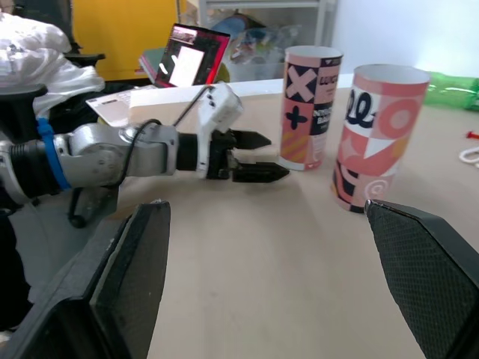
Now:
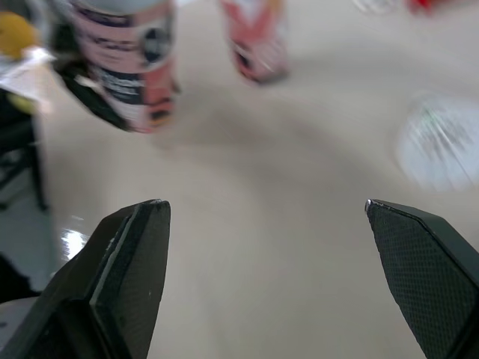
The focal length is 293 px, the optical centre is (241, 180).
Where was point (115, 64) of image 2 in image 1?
moved
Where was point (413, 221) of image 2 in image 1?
on the gripper
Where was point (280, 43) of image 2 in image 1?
[386, 178]
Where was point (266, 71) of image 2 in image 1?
[362, 198]
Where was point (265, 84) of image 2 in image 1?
[356, 208]
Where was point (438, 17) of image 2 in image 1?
out of view
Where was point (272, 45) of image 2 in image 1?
[378, 178]
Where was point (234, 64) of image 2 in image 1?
[325, 174]
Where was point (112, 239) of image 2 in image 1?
on the gripper
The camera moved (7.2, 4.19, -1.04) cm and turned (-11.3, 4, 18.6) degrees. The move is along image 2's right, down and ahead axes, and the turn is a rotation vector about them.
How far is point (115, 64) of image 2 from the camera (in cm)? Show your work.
In image 1: it moved, so can't triangulate
Depth by eye ≈ 21.0 cm
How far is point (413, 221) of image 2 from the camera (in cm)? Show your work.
In image 1: it moves with the camera, so can't triangulate
Depth by eye ≈ 7.5 cm
